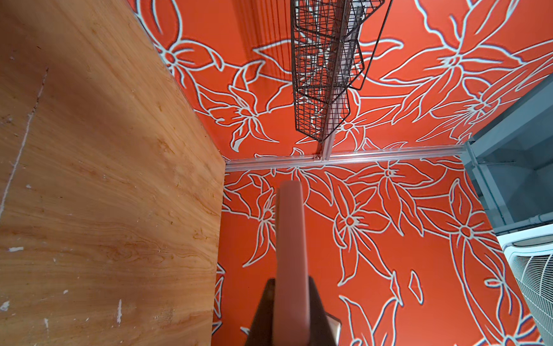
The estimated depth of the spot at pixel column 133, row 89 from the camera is 35.8 cm.
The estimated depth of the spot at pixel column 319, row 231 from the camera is 76.7 cm.
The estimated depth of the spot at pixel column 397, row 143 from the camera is 79.5 cm.
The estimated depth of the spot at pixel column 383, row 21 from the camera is 40.1 cm.
